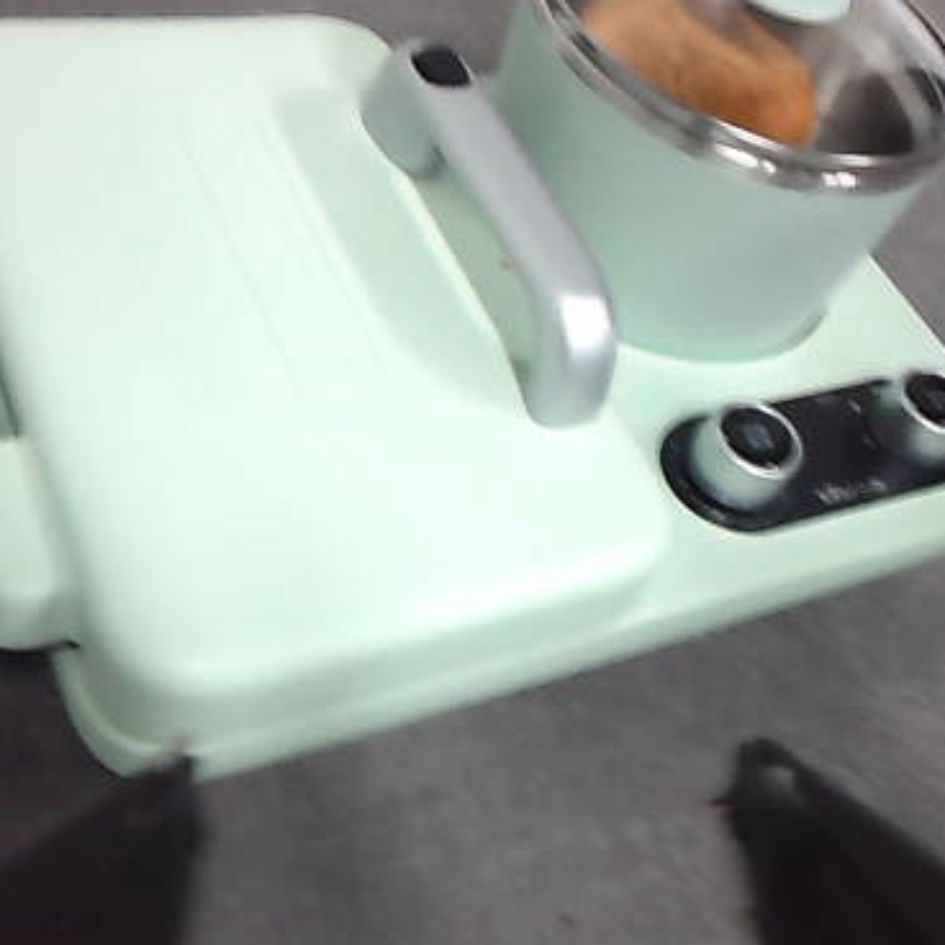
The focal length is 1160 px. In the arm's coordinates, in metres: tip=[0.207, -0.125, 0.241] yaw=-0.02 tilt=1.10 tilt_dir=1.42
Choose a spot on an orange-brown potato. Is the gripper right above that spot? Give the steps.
Orange-brown potato: at (707, 52)
Going straight down, the gripper lands: below the picture
Gap right in the picture: about 0.100 m
Gap up in the picture: about 0.313 m
Picture right, in the arm's axes = (cos(yaw), sin(yaw)) = (cos(-0.02), sin(-0.02)) = (1.000, -0.020)
Picture up, in the arm's axes = (-sin(yaw), cos(yaw)) = (0.020, 1.000)
Move = gap right * picture right + gap up * picture up = 0.100 * (1.000, -0.020) + 0.313 * (0.020, 1.000) = (0.106, 0.311) m
Goal = tip + move = (0.207, -0.125) + (0.106, 0.311) = (0.313, 0.186) m
Distance to move = sqrt(0.106^2 + 0.311^2) = 0.329 m
Lined up (within 0.02 m)? 0.329 >= 0.02, so no
